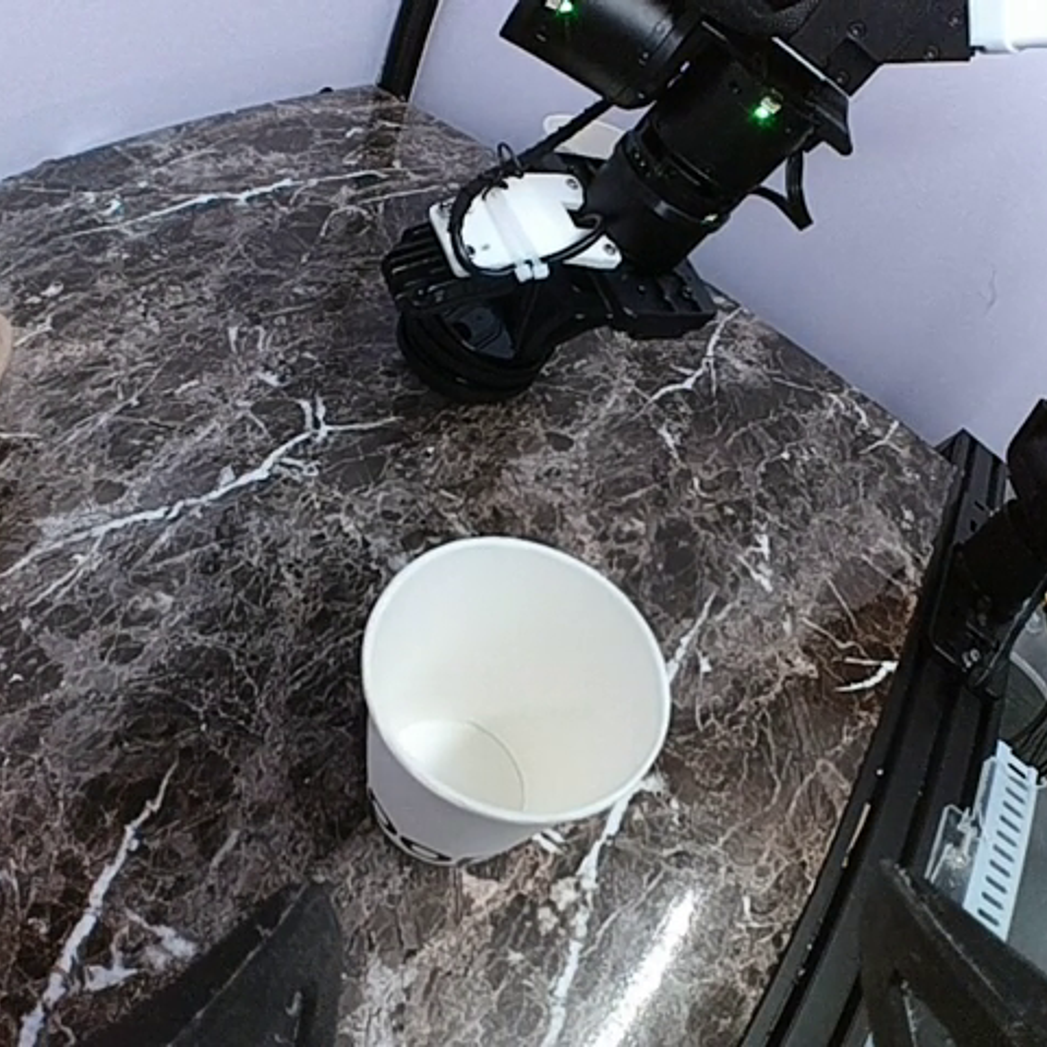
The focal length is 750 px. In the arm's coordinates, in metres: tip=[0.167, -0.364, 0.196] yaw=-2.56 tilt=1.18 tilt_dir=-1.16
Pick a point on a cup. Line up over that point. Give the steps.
Cup: at (513, 675)
Where the gripper would land: (406, 1010)
Gap right in the image ~ 0.020 m
Gap up in the image ~ 0.116 m
Image right, in the arm's axes = (cos(yaw), sin(yaw)) = (cos(-2.56), sin(-2.56)) = (-0.836, -0.549)
Image up, in the arm's axes = (-sin(yaw), cos(yaw)) = (0.549, -0.836)
Move = gap right * image right + gap up * image up = 0.020 * (-0.836, -0.549) + 0.116 * (0.549, -0.836) = (0.047, -0.108) m
Target = tip + move = (0.167, -0.364) + (0.047, -0.108) = (0.214, -0.472) m
Distance to move = sqrt(0.047**2 + (-0.108)**2) = 0.118 m
Lined up to begin with (within 0.02 m)? 0.118 >= 0.02, so no
